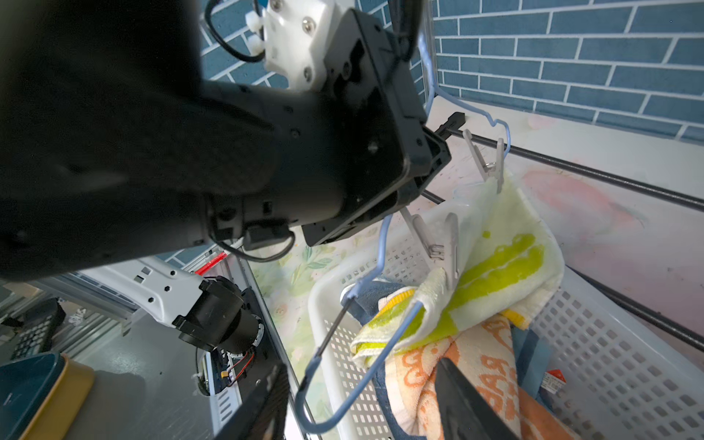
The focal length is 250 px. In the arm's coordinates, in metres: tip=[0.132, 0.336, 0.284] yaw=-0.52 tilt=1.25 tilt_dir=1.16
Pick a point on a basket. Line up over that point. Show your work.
Basket: at (609, 342)
Spot straight below the gripper: below the picture
Offset right in the picture: about 0.177 m
Offset up in the picture: about 0.057 m
Picture right, in the arm's axes = (cos(yaw), sin(yaw)) = (cos(-0.52), sin(-0.52)) = (0.868, -0.497)
Picture up, in the arm's axes = (-sin(yaw), cos(yaw)) = (0.497, 0.868)
Move = offset right * picture right + offset up * picture up = 0.177 * (0.868, -0.497) + 0.057 * (0.497, 0.868) = (0.182, -0.038) m
New position = tip + move = (0.132, 0.336) + (0.182, -0.038) = (0.314, 0.298) m
Distance to move = sqrt(0.182^2 + (-0.038)^2) = 0.186 m
Lined up before moving (within 0.02 m)? 0.186 >= 0.02, so no
